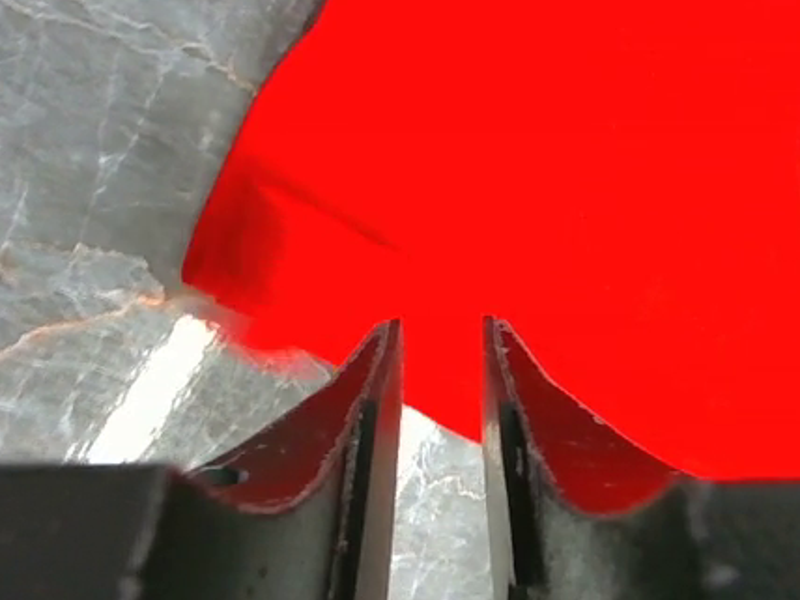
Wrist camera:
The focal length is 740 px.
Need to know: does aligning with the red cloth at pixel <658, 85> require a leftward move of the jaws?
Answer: No.
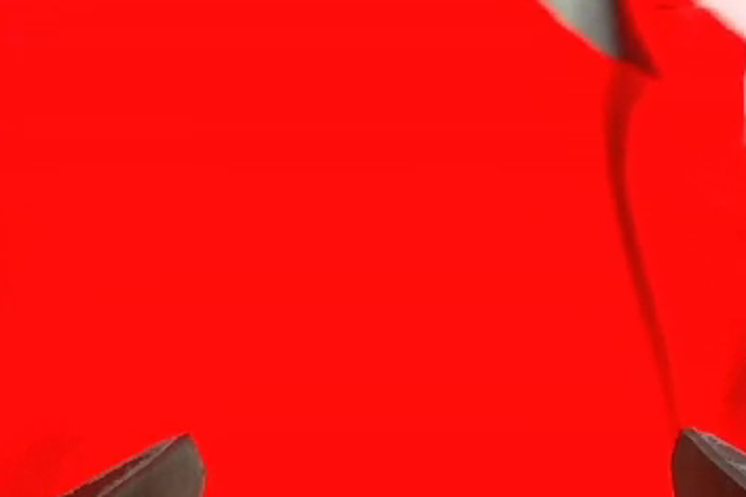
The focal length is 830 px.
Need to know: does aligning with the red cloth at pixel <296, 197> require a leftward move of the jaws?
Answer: Yes.
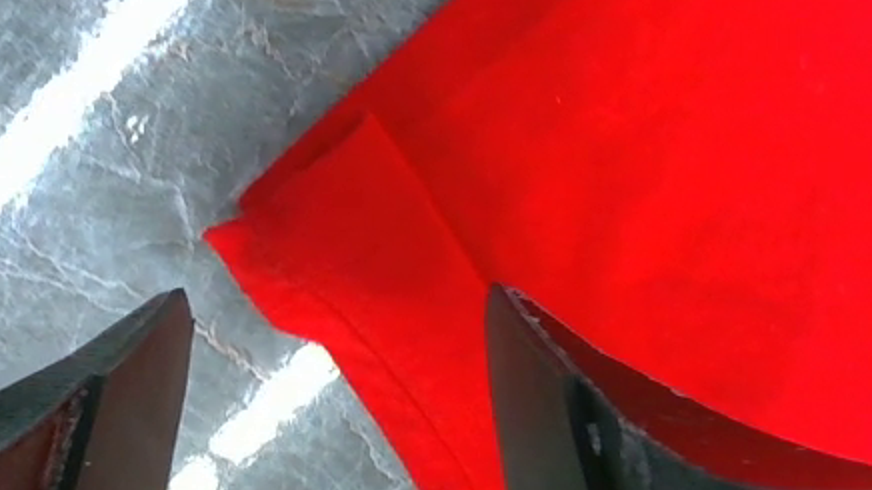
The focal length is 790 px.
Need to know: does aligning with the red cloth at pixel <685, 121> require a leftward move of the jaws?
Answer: No.
